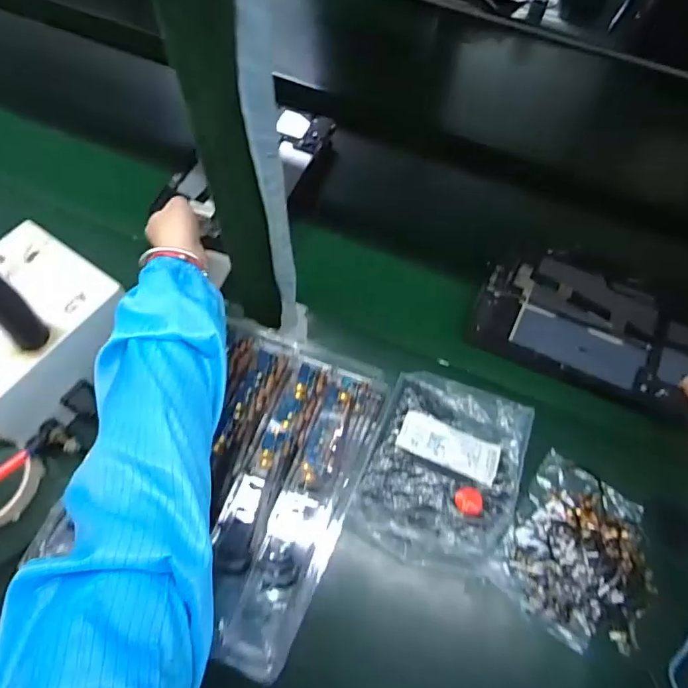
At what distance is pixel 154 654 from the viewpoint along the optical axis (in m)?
0.228

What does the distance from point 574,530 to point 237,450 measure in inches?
12.75

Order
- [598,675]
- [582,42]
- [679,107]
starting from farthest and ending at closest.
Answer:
1. [679,107]
2. [582,42]
3. [598,675]

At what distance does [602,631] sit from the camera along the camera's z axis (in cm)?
41.2

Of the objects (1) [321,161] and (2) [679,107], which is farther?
(2) [679,107]

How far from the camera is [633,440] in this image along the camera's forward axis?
0.495 m

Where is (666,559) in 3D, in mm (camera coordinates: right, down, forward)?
(324, 216, 474)

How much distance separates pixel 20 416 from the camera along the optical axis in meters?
0.417

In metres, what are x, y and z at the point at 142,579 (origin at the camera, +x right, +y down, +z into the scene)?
(-0.108, 0.126, 0.253)

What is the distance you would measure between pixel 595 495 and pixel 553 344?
6.14 inches

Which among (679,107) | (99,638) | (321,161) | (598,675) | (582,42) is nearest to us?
(99,638)

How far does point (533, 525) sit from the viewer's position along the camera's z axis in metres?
0.446

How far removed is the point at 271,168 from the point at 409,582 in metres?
0.364

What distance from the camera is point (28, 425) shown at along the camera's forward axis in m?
0.427

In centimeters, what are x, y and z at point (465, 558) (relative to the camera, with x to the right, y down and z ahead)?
(11.0, 19.4, 42.8)

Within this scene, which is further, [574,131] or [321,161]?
[574,131]

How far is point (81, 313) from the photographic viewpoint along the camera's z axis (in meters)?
0.414

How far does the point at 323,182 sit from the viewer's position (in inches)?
24.98

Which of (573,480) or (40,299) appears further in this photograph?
(573,480)

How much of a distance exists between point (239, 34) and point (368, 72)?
2.642 feet

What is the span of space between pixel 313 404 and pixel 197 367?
0.132m

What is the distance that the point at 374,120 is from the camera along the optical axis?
39.11 inches

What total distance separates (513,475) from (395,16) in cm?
83.2
